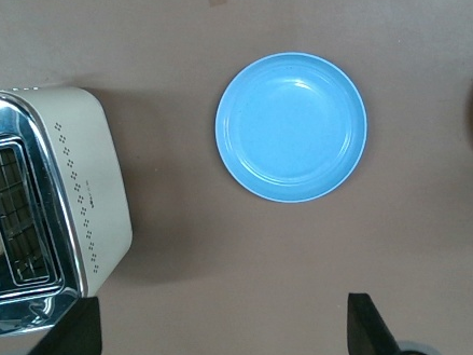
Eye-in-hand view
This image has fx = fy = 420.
Prompt: If the toaster is the target, which direction of camera turn would worsen the aim, right or left?
Response: Right.

Prompt: From the viewpoint of someone looking out from the camera, is the toaster on their right or left?
Response: Left.

